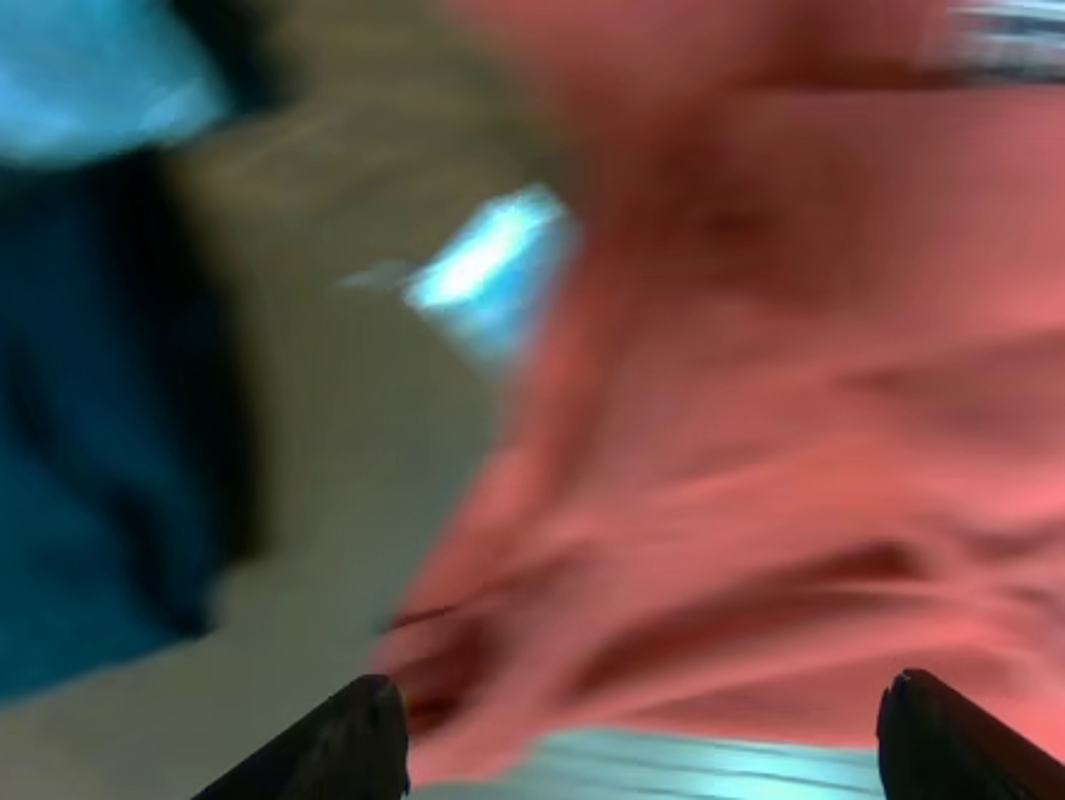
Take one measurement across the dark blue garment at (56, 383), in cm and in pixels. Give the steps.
Physical span ≈ 10.9 cm
Edges: (56, 180), (56, 680)
Span in the image = 680 − 180 = 500 px
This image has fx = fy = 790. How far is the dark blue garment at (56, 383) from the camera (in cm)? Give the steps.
Distance = focal length × physical span ÷ span in the image = 790 × 10.9 ÷ 500 = 17.2 cm
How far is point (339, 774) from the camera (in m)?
0.076
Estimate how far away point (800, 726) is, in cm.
19.3
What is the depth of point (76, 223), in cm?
16.0
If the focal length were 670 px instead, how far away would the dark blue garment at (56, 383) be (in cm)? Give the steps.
Distance = focal length × physical span ÷ span in the image = 670 × 10.9 ÷ 500 = 14.6 cm
